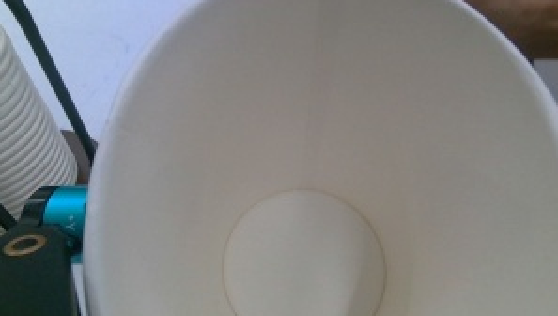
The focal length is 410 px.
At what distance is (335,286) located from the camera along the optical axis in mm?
120

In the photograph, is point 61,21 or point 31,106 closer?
point 31,106

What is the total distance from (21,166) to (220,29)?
171 mm

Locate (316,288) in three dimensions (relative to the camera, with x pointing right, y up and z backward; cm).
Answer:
(1.1, -3.8, -12.0)

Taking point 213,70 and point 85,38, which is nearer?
point 213,70

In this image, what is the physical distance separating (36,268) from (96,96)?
293 mm

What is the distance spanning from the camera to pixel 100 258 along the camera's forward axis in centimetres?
6.5

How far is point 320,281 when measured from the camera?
0.120 meters

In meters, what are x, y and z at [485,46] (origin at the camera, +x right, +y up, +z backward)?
(0.041, 0.022, -0.082)

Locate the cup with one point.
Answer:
[324, 215]

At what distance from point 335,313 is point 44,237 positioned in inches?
3.22

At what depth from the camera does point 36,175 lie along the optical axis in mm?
216

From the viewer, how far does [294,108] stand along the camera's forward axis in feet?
0.374

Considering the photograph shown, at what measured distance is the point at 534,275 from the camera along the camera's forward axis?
0.074 m

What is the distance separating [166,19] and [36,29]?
22.5 centimetres

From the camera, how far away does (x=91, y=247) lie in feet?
0.214

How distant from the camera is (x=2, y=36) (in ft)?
0.614

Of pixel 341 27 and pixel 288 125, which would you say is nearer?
pixel 341 27
